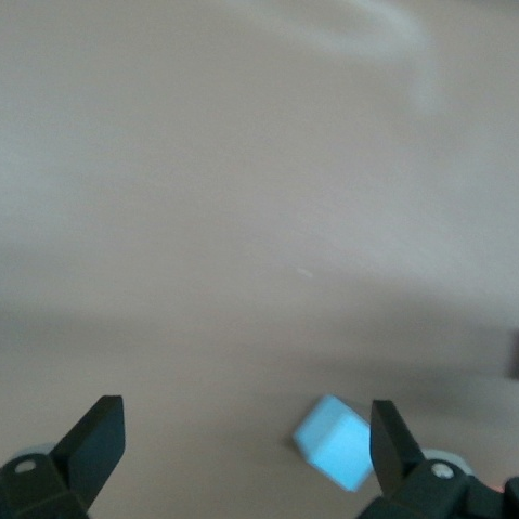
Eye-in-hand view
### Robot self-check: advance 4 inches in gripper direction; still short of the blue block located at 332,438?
Yes

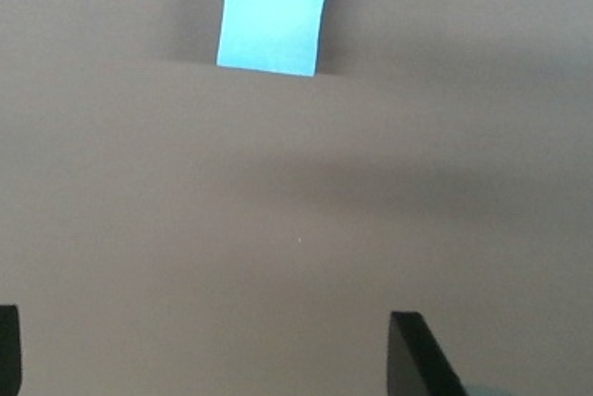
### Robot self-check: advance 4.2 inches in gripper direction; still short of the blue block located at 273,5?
Yes

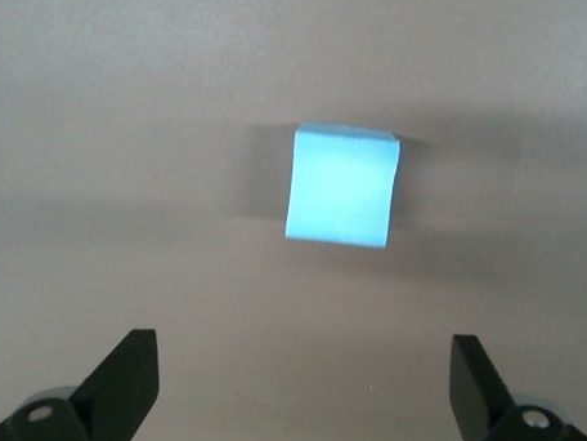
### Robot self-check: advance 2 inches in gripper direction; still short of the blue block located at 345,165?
Yes

